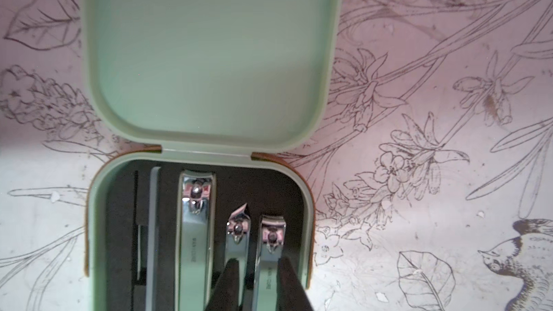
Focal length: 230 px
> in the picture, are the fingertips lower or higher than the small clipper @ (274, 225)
Lower
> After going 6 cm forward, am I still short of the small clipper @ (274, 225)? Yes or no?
No
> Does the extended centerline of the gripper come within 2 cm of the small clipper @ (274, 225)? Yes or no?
Yes
